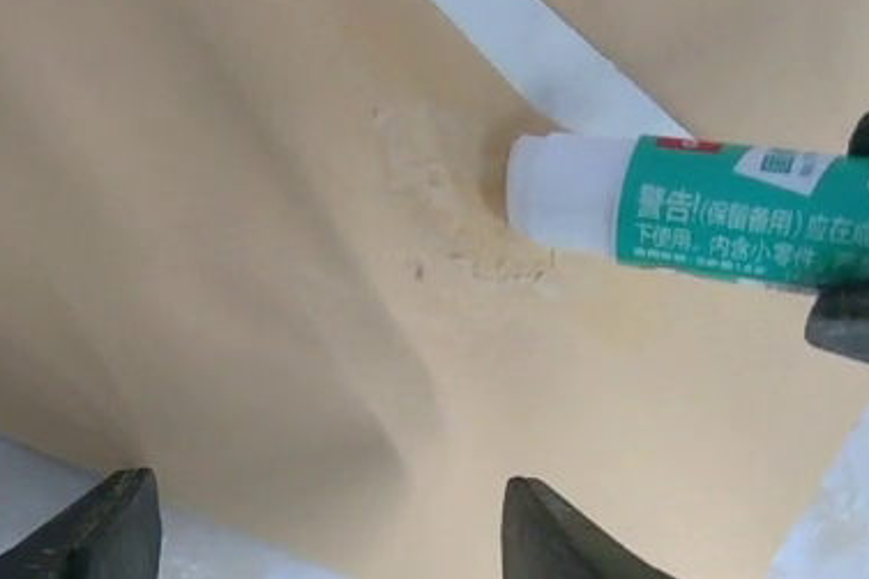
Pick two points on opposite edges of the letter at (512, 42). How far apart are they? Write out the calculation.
Actual size ≈ 1.3 cm
Edges: (493, 64), (546, 6)
Apparent size = √((546 − 493)² + (64 − 6)²) = 79 px
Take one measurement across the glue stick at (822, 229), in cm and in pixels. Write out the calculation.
Actual size ≈ 1.7 cm
Edges: (817, 288), (830, 155)
Apparent size = √((830 − 817)² + (288 − 155)²) = 134 px
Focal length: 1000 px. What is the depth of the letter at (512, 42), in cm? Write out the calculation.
Depth = focal length × actual size / apparent size = 1000 × 1.3 / 79 = 16.5 cm
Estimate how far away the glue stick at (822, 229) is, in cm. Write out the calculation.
Depth = focal length × actual size / apparent size = 1000 × 1.7 / 134 = 12.7 cm
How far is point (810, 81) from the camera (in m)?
0.183
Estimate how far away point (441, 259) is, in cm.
16.2
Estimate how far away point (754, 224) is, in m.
0.132
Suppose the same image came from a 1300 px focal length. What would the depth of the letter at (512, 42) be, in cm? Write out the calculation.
Depth = focal length × actual size / apparent size = 1300 × 1.3 / 79 = 21.4 cm
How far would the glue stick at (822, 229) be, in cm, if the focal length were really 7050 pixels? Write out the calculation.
Depth = focal length × actual size / apparent size = 7050 × 1.7 / 134 = 89.4 cm
